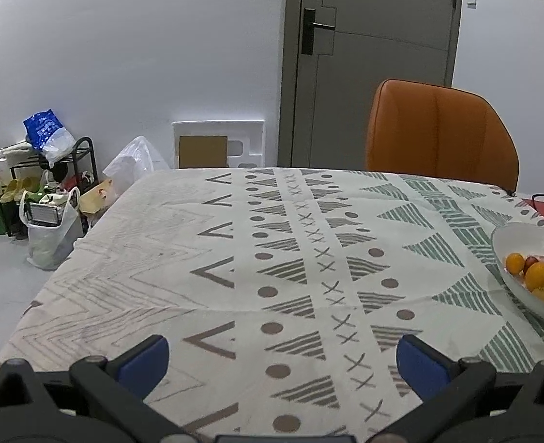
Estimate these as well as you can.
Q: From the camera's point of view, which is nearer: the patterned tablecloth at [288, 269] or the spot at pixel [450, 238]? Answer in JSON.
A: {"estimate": "patterned tablecloth at [288, 269]"}
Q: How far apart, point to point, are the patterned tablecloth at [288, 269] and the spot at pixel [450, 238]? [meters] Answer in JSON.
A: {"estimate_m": 0.23}
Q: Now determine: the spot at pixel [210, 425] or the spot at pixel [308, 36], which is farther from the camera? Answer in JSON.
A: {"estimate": "spot at pixel [308, 36]"}
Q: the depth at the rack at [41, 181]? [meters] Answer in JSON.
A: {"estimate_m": 1.62}
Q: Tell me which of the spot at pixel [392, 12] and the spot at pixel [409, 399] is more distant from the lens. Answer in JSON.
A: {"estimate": "spot at pixel [392, 12]"}
